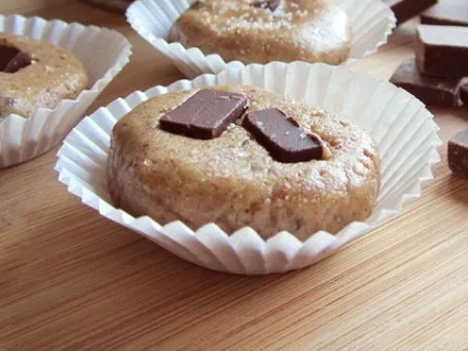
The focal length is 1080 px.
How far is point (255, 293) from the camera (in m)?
0.21
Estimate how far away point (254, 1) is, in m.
0.29
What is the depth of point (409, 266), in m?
0.21
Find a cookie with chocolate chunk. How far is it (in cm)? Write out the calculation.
Pixel: (242, 163)
Endpoints: (110, 152), (379, 175)
Size in pixels = √((379 - 110)² + (175 - 152)²) = 270 px
Real size ≈ 5.2 cm
Distance from the camera = focal length × real size / size in pixels = 1080 × 5.2 / 270 = 20.8 cm
